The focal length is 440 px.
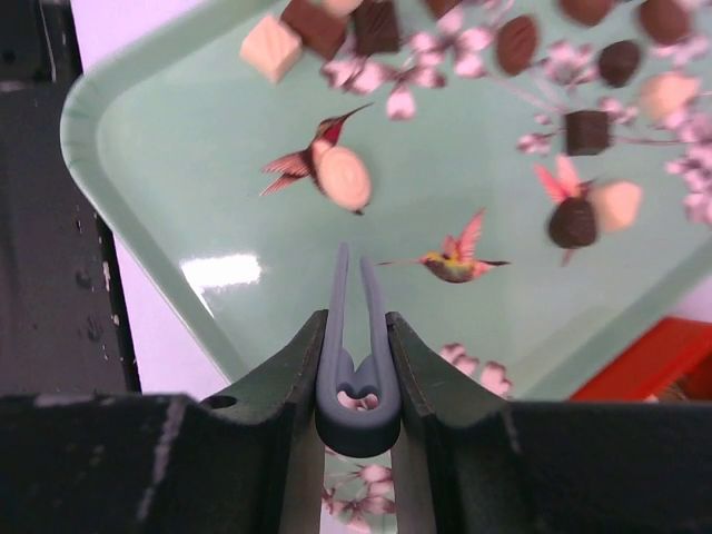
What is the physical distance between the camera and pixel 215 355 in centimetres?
23.4

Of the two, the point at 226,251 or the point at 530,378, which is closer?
the point at 226,251

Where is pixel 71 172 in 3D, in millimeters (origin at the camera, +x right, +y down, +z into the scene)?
(-145, -49, 216)

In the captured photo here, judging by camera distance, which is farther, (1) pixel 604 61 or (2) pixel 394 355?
(1) pixel 604 61

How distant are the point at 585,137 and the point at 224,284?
0.774ft

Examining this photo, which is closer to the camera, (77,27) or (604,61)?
(77,27)

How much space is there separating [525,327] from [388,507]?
14.0cm

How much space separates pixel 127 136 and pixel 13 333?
4.76 inches

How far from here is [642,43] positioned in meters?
0.292

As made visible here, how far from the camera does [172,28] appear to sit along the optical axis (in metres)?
0.226

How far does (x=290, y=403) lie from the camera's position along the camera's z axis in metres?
0.073

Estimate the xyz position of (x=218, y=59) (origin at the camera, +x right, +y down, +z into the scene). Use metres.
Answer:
(-0.081, -0.119, 0.244)

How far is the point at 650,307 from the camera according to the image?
0.288 meters

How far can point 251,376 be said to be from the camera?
9.0cm

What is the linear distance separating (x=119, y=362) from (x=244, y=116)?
0.154m

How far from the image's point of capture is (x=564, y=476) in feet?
0.101

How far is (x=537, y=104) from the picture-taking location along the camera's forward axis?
278 mm

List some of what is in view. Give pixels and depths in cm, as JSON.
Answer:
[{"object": "green flowered tray", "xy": [167, 167], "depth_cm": 24.0}]
